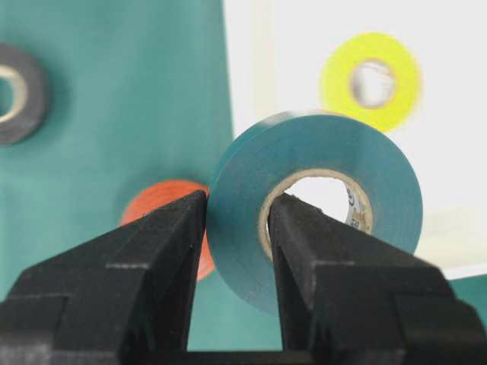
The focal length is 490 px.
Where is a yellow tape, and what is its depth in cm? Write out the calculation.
Location: (369, 47)
Edge pixels: (328, 61), (417, 96)
Span in pixels = √((417 − 328)² + (96 − 61)²) = 96 px
Actual span ≈ 7.1 cm
Distance from the camera = focal length × actual span ÷ span in pixels = 490 × 7.1 ÷ 96 = 36.2 cm
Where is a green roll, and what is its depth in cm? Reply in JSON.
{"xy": [290, 147], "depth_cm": 14.3}
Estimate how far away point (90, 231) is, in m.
0.349
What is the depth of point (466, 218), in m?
0.392
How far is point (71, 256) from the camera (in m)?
0.095
